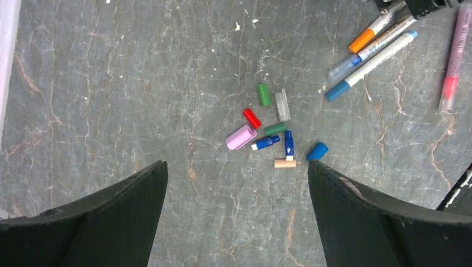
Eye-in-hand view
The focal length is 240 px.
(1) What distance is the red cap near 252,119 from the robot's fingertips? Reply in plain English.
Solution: 196mm from the fingertips.
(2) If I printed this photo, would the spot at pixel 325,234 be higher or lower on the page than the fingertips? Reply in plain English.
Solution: In the photo, the spot at pixel 325,234 appears lower than the fingertips.
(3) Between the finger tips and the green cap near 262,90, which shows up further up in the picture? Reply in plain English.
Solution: In the picture, the green cap near 262,90 appears further up.
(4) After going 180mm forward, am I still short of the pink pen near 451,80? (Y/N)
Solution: N.
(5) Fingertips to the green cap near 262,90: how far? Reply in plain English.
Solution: That's about 200mm.
